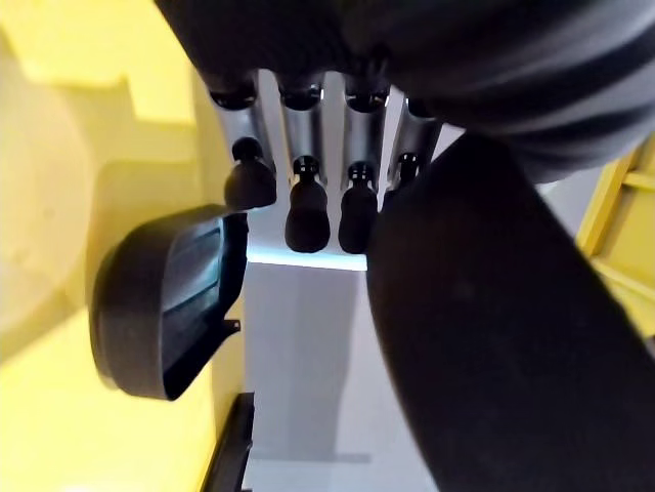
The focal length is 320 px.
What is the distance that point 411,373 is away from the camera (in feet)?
0.250

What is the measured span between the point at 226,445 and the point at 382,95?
58.7cm

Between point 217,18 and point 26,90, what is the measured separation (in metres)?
0.119

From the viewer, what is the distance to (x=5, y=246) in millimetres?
124

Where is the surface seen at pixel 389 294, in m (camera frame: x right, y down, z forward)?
(0.014, 0.008, 0.085)

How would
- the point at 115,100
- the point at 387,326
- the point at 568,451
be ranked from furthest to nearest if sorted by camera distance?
the point at 115,100 > the point at 387,326 > the point at 568,451

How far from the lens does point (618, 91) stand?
0.046 metres

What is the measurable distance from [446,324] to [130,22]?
24.1 centimetres

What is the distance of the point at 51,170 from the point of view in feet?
0.467

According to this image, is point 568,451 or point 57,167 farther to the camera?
point 57,167

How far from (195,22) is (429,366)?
3.44 inches

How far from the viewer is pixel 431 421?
2.83 inches

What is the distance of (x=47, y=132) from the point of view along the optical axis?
137 millimetres

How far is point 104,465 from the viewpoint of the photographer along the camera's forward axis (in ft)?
0.709

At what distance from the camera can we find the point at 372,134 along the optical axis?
0.116 metres

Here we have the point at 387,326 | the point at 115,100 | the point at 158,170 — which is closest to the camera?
the point at 387,326

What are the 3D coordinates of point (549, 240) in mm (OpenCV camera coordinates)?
(41, -5, 62)

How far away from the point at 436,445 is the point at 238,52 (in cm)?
9.6

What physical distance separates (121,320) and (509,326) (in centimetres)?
21.1

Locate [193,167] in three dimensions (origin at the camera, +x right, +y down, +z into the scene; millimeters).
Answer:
(-137, -96, 310)

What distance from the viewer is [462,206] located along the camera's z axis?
0.245 feet

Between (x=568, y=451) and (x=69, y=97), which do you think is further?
(x=69, y=97)

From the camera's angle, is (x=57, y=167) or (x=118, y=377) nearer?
(x=57, y=167)
